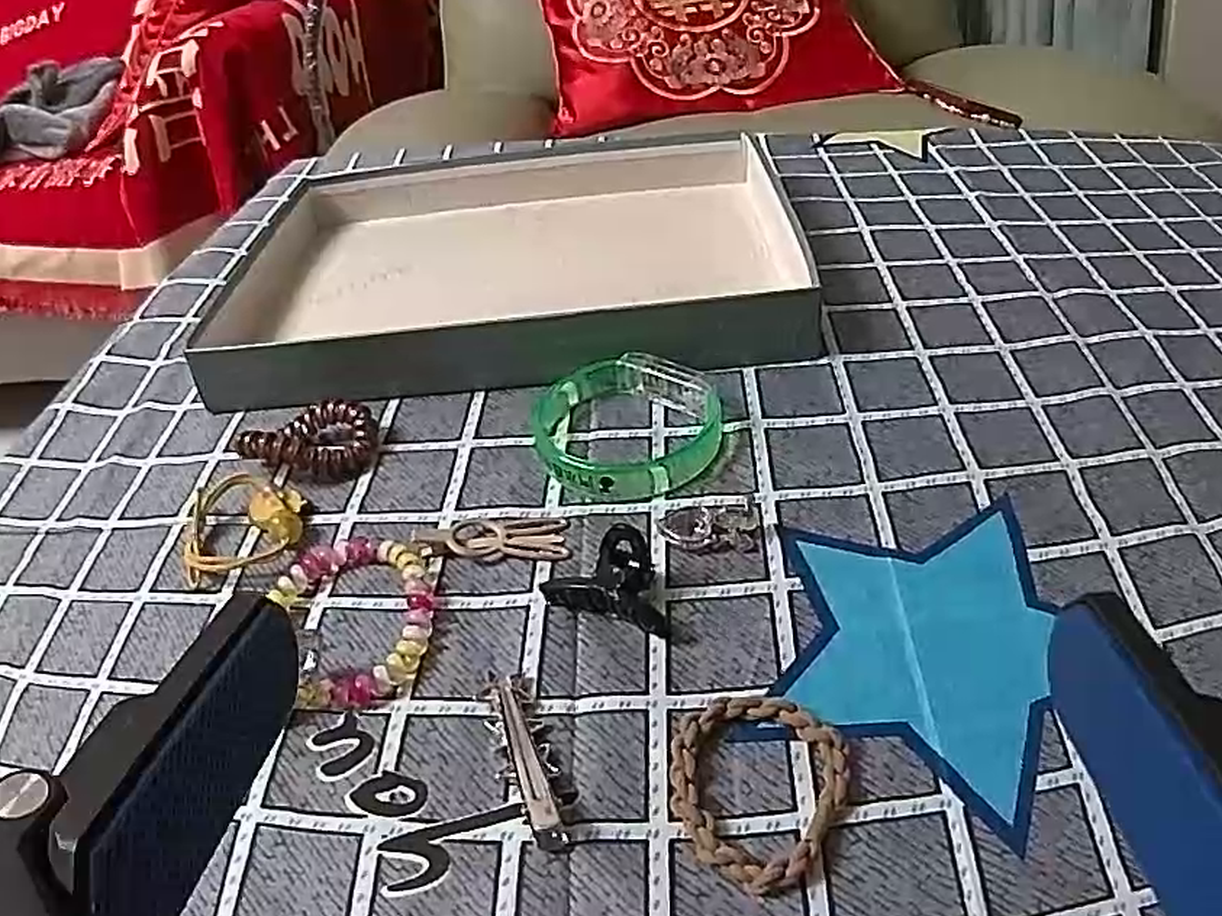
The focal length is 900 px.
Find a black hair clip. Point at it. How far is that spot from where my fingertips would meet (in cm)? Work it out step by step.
Where the fingertips would meet: pixel (676, 595), depth: about 12.9 cm
Black hair clip: pixel (616, 586), depth: about 26.8 cm
Ahead = object depth - fingertip depth = 26.8 - 12.9 = 13.9 cm
Right of the fingertips: about -1.7 cm
Down from the fingertips: about 3.6 cm
Total distance = sqrt(ahead^2 + right^2 + down^2) = sqrt(13.9^2 + (-1.7)^2 + 3.6^2) = 14.5 cm
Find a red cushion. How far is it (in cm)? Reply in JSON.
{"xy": [705, 3], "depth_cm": 102.9}
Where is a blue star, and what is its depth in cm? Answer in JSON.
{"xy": [929, 644], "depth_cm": 25.6}
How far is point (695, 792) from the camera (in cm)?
21.5
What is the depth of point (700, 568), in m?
0.292
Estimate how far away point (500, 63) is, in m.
1.210
